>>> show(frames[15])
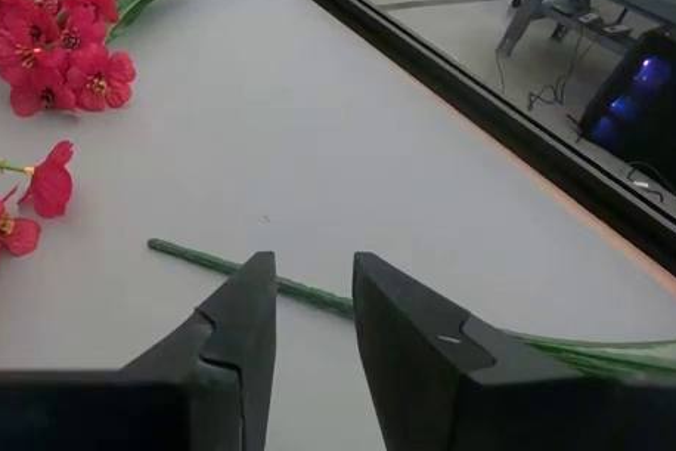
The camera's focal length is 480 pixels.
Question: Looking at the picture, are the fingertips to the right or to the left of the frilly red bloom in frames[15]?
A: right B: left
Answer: A

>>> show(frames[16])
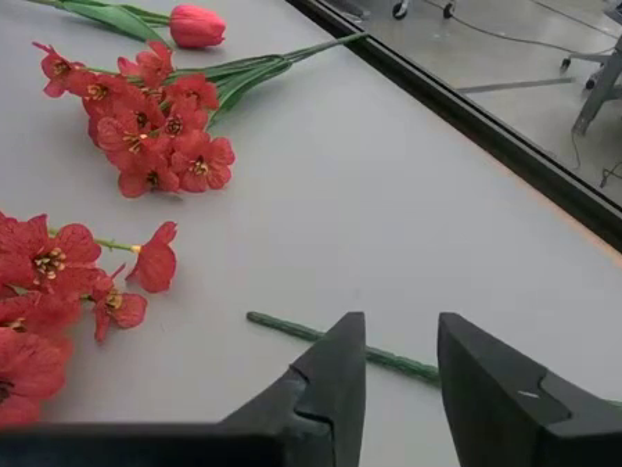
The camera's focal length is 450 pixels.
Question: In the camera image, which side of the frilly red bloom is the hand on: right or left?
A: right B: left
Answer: A

